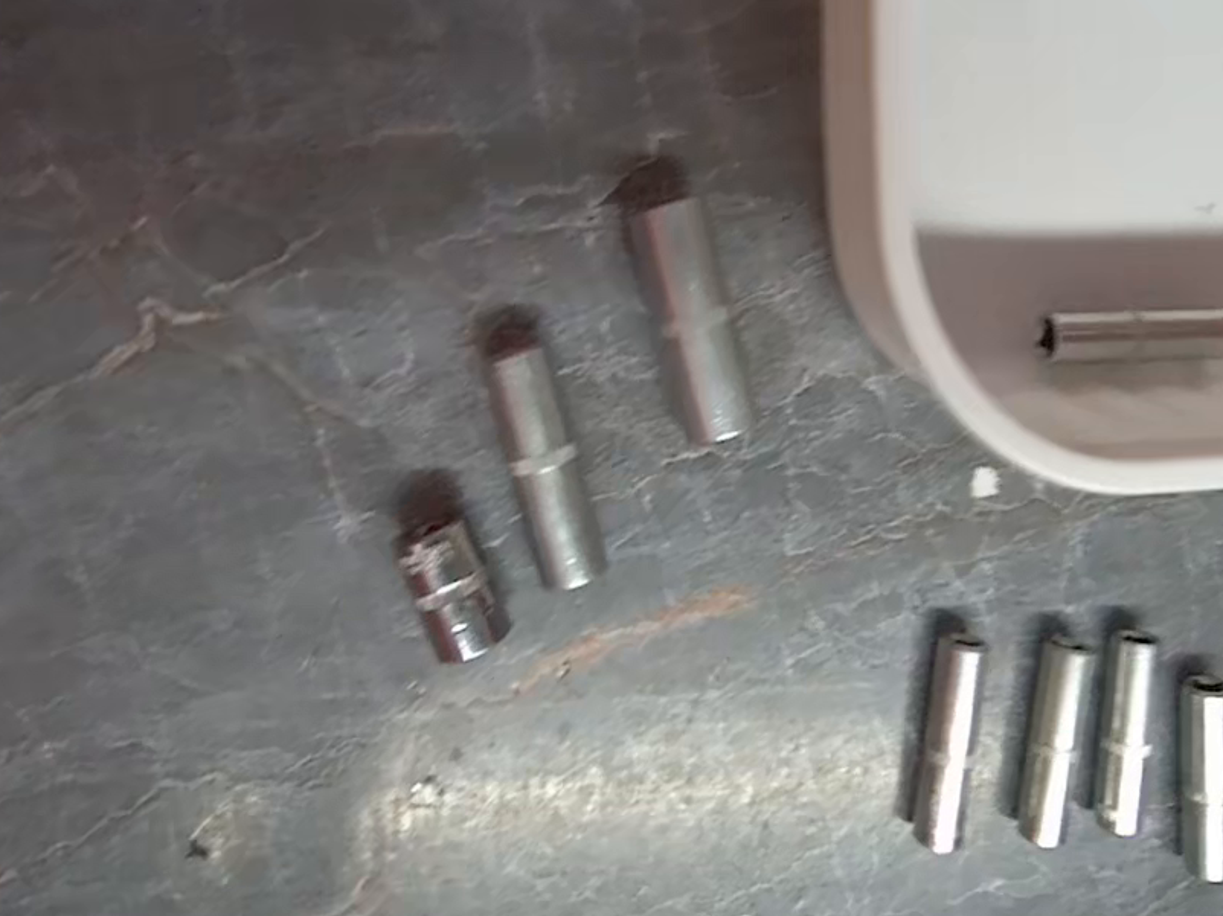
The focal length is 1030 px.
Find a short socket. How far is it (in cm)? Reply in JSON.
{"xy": [444, 569], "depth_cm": 20.7}
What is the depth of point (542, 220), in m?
0.216
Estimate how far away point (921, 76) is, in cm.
22.8
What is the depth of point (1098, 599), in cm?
25.6
